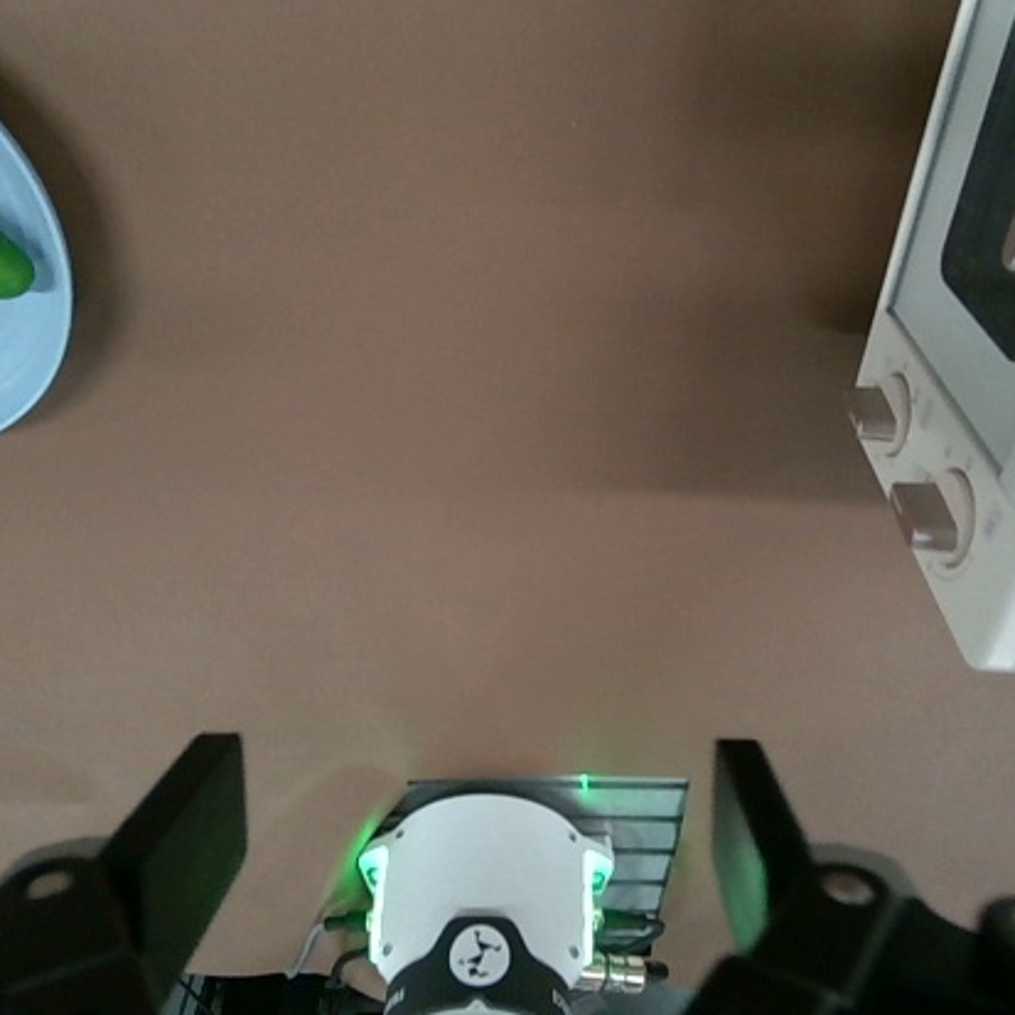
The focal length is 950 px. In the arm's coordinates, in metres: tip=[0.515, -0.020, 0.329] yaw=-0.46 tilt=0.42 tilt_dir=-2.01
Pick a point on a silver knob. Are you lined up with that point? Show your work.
Silver knob: at (927, 524)
Going straight down, the gripper lands at: (522, 171)
Error right in the image ≈ 0.148 m
Error up in the image ≈ -0.089 m
Image right, in the arm's axes = (cos(yaw), sin(yaw)) = (cos(-0.46), sin(-0.46)) = (0.896, -0.444)
Image up, in the arm's axes = (-sin(yaw), cos(yaw)) = (0.444, 0.896)
Move = error right · image right + error up · image up = 0.148 · (0.896, -0.444) + (-0.089) · (0.444, 0.896) = (0.093, -0.145) m
Goal = tip + move = (0.515, -0.020) + (0.093, -0.145) = (0.608, -0.165) m
Length of the move = √(0.093² + (-0.145)²) = 0.172 m
Lined up (within 0.02 m)? 0.172 ≥ 0.02, so no
